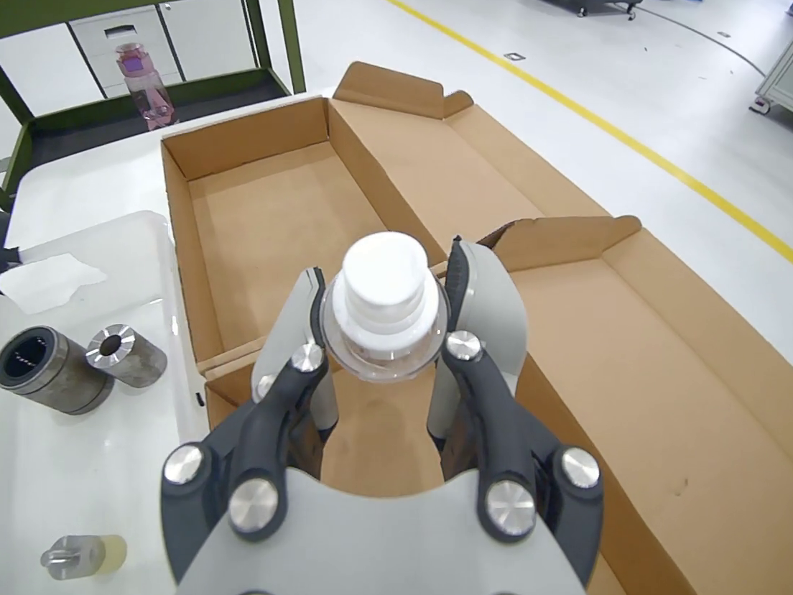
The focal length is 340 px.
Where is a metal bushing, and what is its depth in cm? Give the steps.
Position in the image: (44, 366)
Edge pixels: (41, 403), (68, 337)
Apparent span = √((68 − 41)² + (403 − 337)²) = 71 px
Actual span ≈ 5.4 cm
Distance from the camera = focal length × actual span / apparent span = 340 × 5.4 / 71 = 25.9 cm
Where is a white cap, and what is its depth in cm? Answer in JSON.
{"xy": [369, 292], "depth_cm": 8.7}
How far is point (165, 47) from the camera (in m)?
1.596
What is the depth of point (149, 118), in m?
0.792
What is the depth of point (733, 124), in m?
1.848
